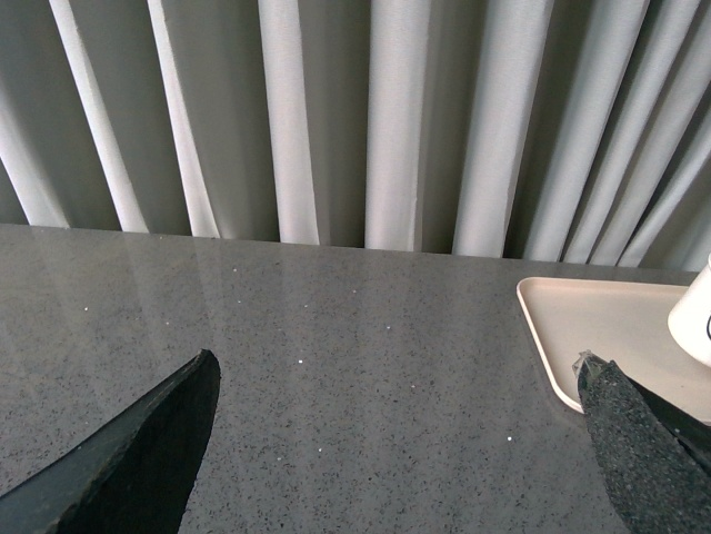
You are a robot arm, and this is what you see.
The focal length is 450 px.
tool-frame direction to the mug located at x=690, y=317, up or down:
Down.
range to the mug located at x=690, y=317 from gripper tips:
42 centimetres.
